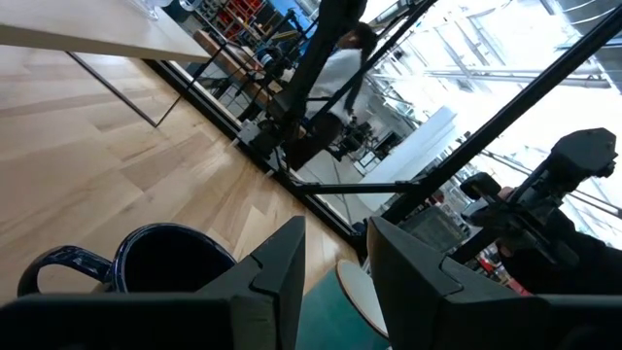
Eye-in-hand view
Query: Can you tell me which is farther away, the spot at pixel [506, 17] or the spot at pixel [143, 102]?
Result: The spot at pixel [506, 17]
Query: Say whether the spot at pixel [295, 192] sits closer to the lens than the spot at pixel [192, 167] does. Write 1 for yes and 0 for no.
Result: 0
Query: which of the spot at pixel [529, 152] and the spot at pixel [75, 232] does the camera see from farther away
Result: The spot at pixel [529, 152]
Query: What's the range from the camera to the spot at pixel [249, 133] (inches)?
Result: 30.6 inches
